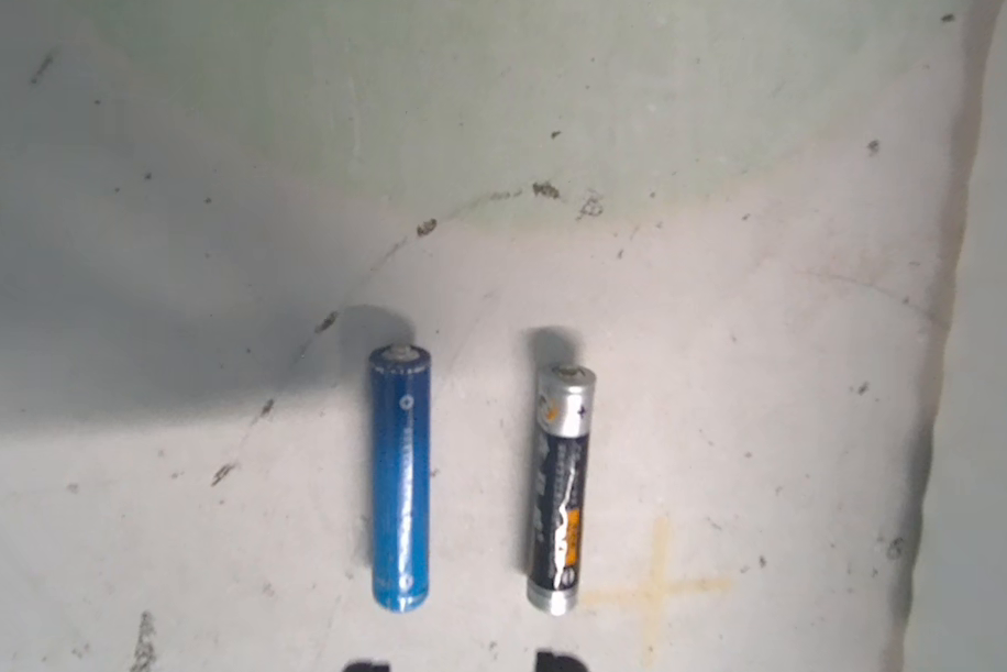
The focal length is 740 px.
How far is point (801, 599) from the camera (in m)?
0.155
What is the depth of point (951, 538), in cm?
14.2
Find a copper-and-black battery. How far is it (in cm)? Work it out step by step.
Position in the image: (568, 381)
Edge pixels: (546, 612), (567, 364)
Apparent span = sqrt((567 - 546)**2 + (612 - 364)**2) = 249 px
Real span ~ 4.4 cm
Depth = focal length * real span / apparent span = 740 * 4.4 / 249 = 13.1 cm
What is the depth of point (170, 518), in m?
0.127
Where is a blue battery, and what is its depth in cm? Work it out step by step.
Position in the image: (400, 366)
Edge pixels: (400, 343), (400, 612)
Apparent span = 612 - 343 = 269 px
Real span ~ 4.5 cm
Depth = focal length * real span / apparent span = 740 * 4.5 / 269 = 12.4 cm
